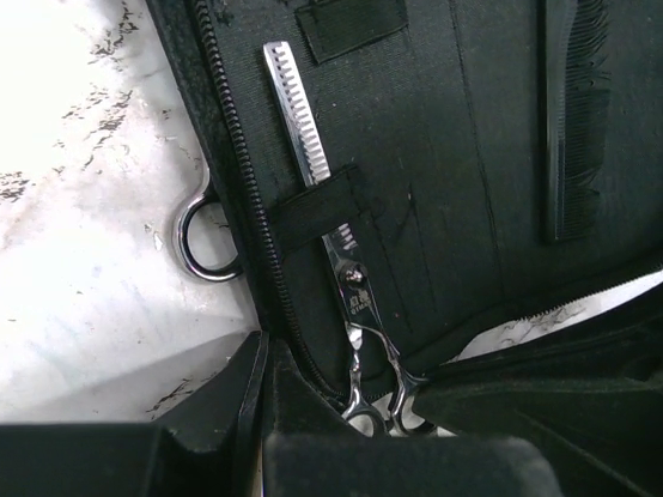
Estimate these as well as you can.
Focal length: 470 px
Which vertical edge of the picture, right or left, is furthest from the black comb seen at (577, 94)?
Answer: left
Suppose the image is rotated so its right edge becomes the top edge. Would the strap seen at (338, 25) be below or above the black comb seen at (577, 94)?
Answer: below
